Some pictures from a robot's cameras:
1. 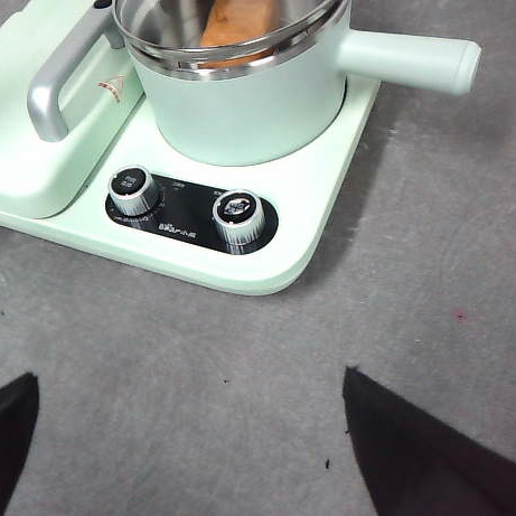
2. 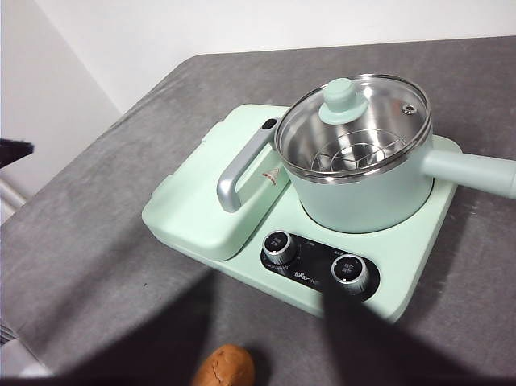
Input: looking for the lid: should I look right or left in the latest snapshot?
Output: right
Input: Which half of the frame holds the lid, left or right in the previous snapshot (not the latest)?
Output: left
